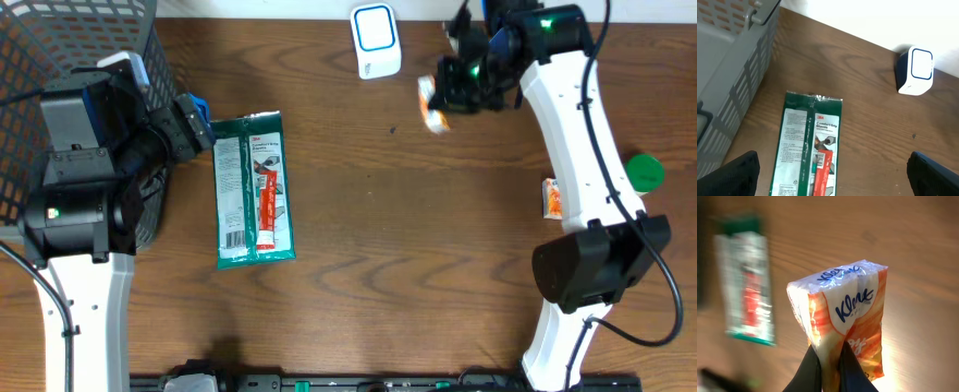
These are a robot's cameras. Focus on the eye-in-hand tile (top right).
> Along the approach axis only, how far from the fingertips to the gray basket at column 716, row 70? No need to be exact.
about 13 cm
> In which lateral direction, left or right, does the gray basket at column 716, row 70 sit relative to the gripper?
left
